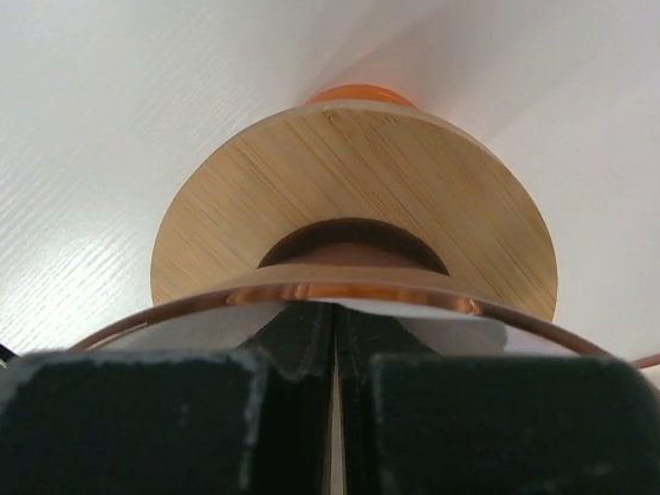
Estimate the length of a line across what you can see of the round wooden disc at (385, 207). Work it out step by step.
Real span ≈ 10.0 cm
Edges: (174, 199), (539, 213)
Span in pixels = sqrt((539 - 174)^2 + (213 - 199)^2) = 365 px
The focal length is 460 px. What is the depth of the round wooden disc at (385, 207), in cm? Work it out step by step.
Depth = focal length * real span / span in pixels = 460 * 10.0 / 365 = 12.6 cm
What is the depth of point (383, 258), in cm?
12.8
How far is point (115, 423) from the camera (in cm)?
3.1
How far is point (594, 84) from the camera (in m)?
0.242
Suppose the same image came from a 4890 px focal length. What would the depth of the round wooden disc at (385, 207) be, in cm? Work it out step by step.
Depth = focal length * real span / span in pixels = 4890 * 10.0 / 365 = 134.0 cm
